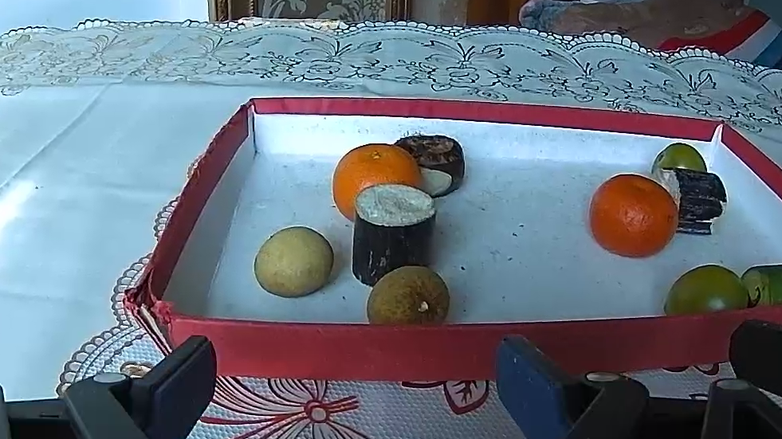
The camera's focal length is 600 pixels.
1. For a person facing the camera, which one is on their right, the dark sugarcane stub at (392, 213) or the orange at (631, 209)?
the dark sugarcane stub
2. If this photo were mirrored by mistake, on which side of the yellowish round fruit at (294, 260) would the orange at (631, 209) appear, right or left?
left
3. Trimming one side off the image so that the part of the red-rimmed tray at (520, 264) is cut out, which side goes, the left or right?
right
